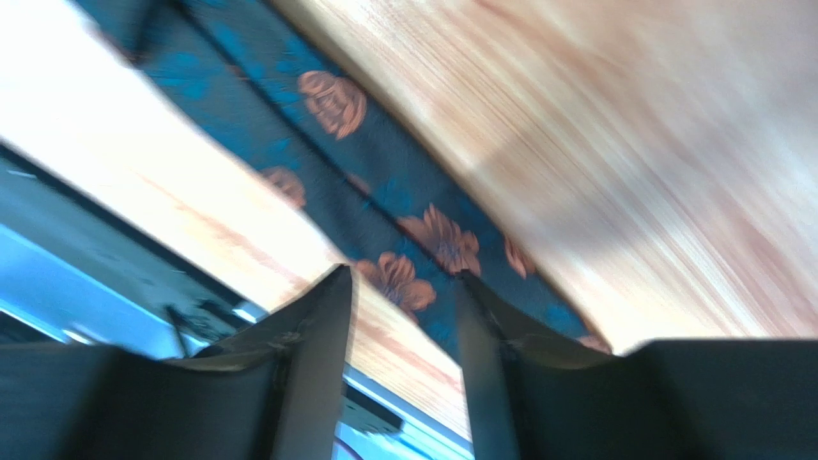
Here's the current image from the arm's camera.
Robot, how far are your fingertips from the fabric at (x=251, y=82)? approx. 8.3 centimeters
